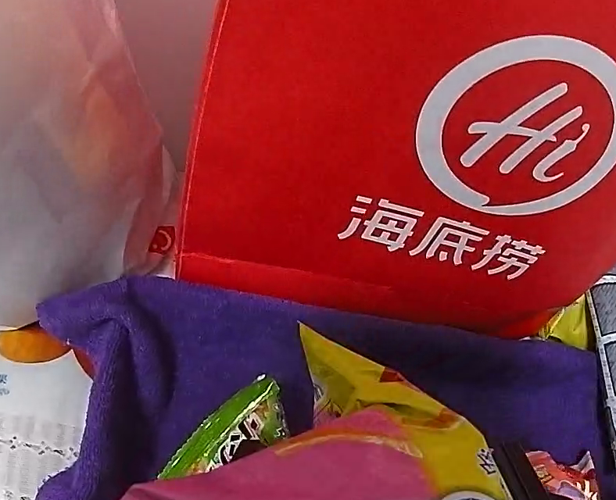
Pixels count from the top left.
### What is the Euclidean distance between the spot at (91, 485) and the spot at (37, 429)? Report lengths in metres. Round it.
The spot at (37, 429) lies at a distance from the spot at (91, 485) of about 0.06m.

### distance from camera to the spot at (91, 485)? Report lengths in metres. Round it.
The distance from the camera to the spot at (91, 485) comes out to 0.15m.

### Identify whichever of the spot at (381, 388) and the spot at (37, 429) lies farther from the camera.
Comparing the spot at (37, 429) and the spot at (381, 388), the more distant object is the spot at (37, 429).

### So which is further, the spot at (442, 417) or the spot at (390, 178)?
When the spot at (442, 417) and the spot at (390, 178) are compared by camera distance, the farther is the spot at (390, 178).

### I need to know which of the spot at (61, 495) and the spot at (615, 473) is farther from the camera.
Between the spot at (61, 495) and the spot at (615, 473), the greater distance from the camera belongs to the spot at (615, 473).

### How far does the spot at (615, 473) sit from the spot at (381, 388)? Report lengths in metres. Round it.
Straight-line distance, the spot at (381, 388) to the spot at (615, 473): 0.25m.

